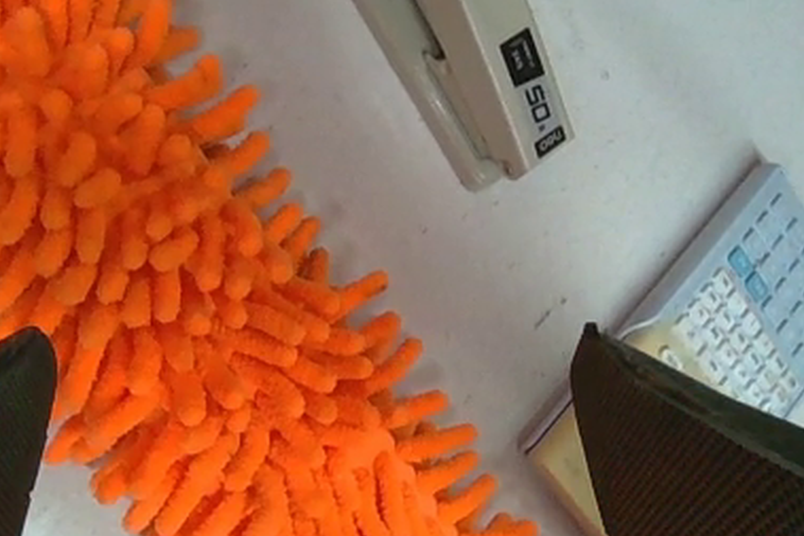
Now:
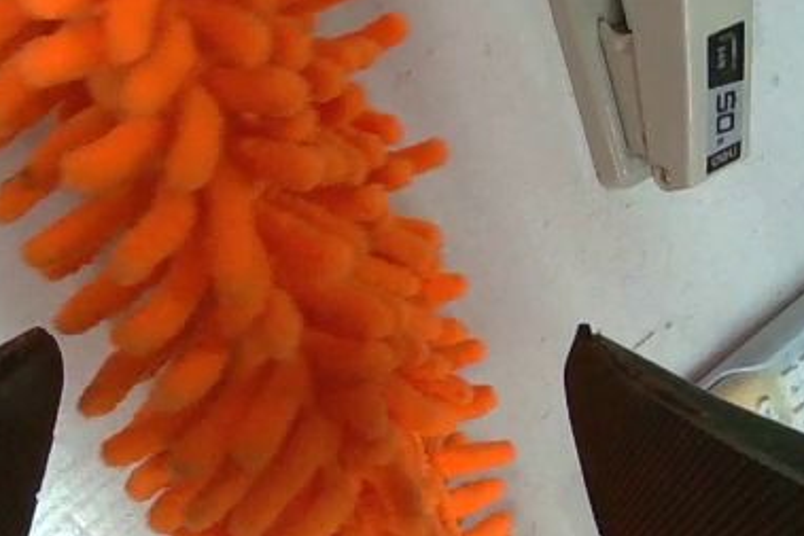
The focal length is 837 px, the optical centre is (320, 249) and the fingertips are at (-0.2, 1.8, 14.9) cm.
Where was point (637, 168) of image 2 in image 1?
[489, 168]
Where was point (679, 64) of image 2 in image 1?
[484, 72]
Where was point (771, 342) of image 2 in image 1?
[660, 297]
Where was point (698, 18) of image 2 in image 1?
[486, 32]
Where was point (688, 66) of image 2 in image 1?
[491, 72]
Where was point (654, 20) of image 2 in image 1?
[456, 42]
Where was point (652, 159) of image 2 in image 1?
[495, 157]
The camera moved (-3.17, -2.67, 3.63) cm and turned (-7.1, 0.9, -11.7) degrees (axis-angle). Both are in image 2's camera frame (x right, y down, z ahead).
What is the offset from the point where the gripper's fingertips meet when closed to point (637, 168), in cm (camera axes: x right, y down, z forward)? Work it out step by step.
Same point in image 1: (489, 168)
Lens distortion: small
With the camera's turn undone = (489, 168) rotated by (7.1, -0.9, 11.7) degrees = (502, 98)
Shift in x = 502 − 637 = -135 px
Pixels from centre = 502 − 320 = 182 px
Depth = (focal length × move right − pixels from centre × move ahead) ÷ shift = (837 × (-3.17) − 182 × 3.63) ÷ (-135) = (-2653.29 − 660.66) ÷ (-135) = -3313.95 ÷ (-135) = 24.5 cm
Right of the camera = (x − centre x) × depth ÷ focal length = (637 − 320) × 24.5 ÷ 837 = 9.3 cm
Down from the camera = (y − centre y) × depth ÷ focal length = (168 − 249) × 24.5 ÷ 837 = -2.4 cm
From the fingertips = (right, down, depth) − fingertips = (9.3, -2.4, 24.5) − (-0.2, 1.8, 14.9) = (9.5, -4.2, 9.6) cm
Between the fingers? no
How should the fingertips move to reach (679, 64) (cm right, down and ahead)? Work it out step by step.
Same point in image 1: (484, 72)
Lens distortion: small
With the camera's turn undone = (484, 72) rotated by (7.1, -0.9, 11.7) degrees = (520, -1)
Shift in x = 520 − 679 = -159 px
Pixels from centre = 520 − 320 = 200 px
Depth = (focal length × move right − pixels from centre × move ahead) ÷ shift = (837 × (-3.17) − 200 × 3.63) ÷ (-159) = (-2653.29 − 726) ÷ (-159) = -3379.29 ÷ (-159) = 21.3 cm
Right of the camera = (x − centre x) × depth ÷ focal length = (679 − 320) × 21.3 ÷ 837 = 9.1 cm
Down from the camera = (y − centre y) × depth ÷ focal length = (64 − 249) × 21.3 ÷ 837 = -4.7 cm
From the fingertips = (right, down, depth) − fingertips = (9.1, -4.7, 21.3) − (-0.2, 1.8, 14.9) = (9.3, -6.5, 6.4) cm
Between the fingers? no
